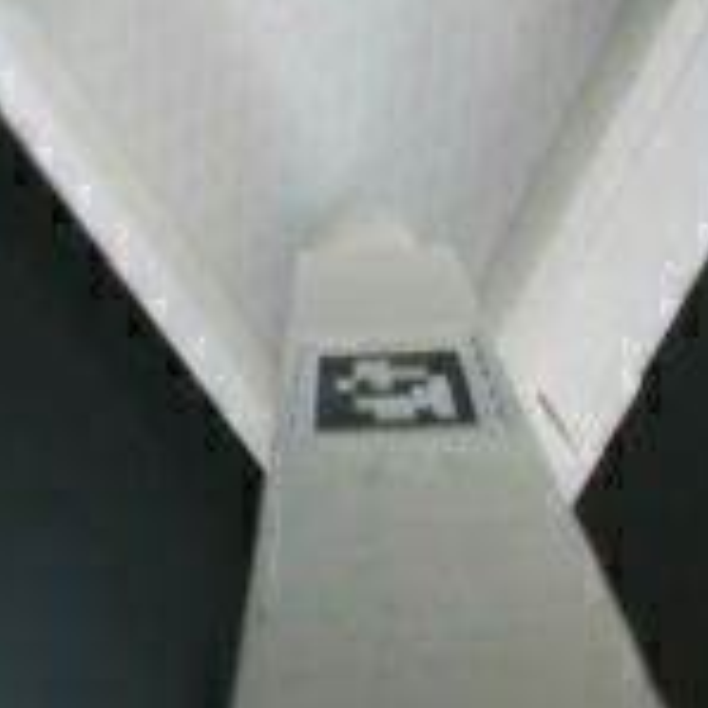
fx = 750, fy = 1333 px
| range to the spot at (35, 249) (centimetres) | 18.3 |
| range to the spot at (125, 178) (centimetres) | 16.7 |
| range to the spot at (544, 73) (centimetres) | 18.0 |
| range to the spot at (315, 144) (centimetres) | 17.9 |
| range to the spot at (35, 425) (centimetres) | 18.8 |
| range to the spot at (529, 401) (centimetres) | 16.4 |
